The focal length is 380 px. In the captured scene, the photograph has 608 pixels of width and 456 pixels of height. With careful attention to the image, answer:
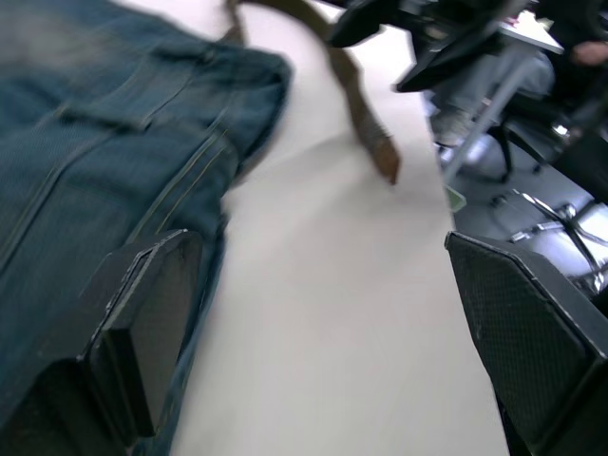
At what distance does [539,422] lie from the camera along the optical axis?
0.216 feet

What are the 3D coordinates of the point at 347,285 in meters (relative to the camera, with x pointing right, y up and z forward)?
(0.024, -0.032, 0.209)

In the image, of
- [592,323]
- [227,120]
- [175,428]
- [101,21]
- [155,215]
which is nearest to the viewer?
[592,323]

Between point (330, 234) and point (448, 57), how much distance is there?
0.14m

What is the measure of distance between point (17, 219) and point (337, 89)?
12.26 inches

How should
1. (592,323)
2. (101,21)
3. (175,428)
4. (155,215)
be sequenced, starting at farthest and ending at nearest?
(101,21) → (155,215) → (175,428) → (592,323)

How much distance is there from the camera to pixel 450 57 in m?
0.23

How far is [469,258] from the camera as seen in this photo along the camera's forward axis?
89 mm

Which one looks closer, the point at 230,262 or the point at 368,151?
the point at 230,262

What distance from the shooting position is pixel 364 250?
0.23 metres

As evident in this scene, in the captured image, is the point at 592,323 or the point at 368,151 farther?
the point at 368,151

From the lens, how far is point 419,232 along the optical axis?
0.864 feet

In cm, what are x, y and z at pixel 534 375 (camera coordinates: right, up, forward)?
(4.2, -2.7, 6.7)

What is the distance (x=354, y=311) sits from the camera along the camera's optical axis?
0.20 m

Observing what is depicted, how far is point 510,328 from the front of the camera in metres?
0.07

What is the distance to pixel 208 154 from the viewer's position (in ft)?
0.77

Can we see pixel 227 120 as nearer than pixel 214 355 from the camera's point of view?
No

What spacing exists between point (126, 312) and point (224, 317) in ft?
0.39

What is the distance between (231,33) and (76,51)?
167mm

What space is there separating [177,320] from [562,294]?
7.6 centimetres

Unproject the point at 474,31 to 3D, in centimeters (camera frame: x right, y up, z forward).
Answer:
(11.1, 12.7, 24.0)

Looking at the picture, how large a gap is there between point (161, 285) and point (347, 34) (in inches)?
10.45

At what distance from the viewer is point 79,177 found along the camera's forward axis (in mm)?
202
